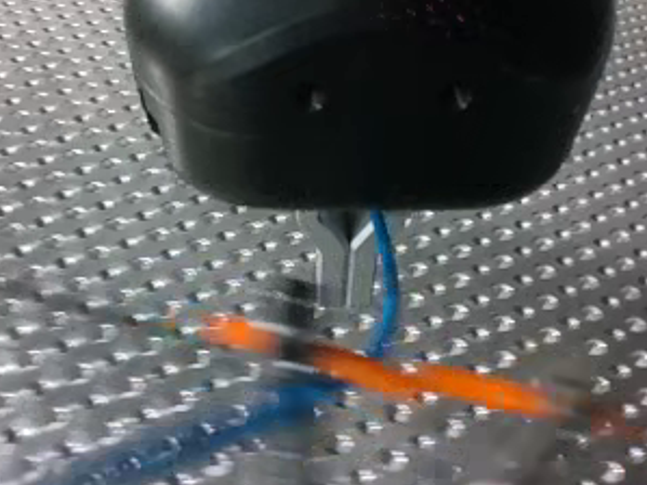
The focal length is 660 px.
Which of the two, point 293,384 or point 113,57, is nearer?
point 293,384

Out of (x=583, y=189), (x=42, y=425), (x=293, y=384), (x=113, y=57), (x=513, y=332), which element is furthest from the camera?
(x=113, y=57)

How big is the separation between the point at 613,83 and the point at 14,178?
1.283 feet

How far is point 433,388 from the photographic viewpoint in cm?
26.5

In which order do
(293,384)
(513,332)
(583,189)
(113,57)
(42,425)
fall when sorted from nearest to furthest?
(42,425), (293,384), (513,332), (583,189), (113,57)

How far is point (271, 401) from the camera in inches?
9.82

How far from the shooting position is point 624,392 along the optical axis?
27.8cm

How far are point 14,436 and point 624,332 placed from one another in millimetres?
256

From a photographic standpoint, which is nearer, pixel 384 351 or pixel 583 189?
pixel 384 351

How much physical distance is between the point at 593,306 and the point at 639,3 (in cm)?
38.5

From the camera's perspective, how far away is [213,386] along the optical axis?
250 millimetres

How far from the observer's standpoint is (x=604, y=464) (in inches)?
9.95

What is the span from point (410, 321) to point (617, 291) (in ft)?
0.354

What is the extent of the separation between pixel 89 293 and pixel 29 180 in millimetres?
81

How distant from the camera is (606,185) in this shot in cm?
38.3

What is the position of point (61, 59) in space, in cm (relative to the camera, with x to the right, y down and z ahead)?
(-15.9, -11.1, 39.5)

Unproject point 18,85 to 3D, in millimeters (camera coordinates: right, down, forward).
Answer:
(-174, -89, 370)

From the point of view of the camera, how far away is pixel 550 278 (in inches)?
12.62

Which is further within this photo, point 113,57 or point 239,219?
point 113,57

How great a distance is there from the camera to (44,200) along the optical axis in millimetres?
309

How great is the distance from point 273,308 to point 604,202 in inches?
7.94

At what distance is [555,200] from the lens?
364mm

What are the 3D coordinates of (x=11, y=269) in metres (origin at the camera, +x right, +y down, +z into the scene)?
(-0.133, 0.012, 0.276)
